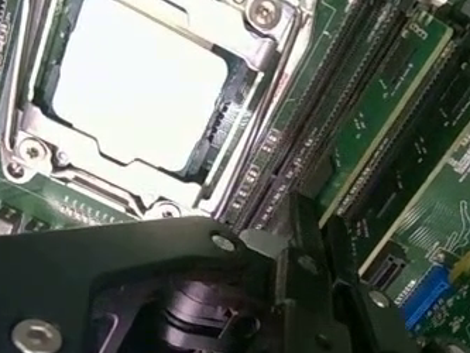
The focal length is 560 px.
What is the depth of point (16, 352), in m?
0.068
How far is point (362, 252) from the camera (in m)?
0.163
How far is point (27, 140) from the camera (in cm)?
17.1
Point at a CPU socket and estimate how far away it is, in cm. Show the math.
Pixel: (161, 54)
Opposite edges: (20, 45), (283, 98)
Size in the image = sqrt((283 - 20)^2 + (98 - 45)^2) = 268 px
Actual size: about 7.7 cm
Depth = focal length * actual size / size in the image = 560 * 7.7 / 268 = 16.1 cm
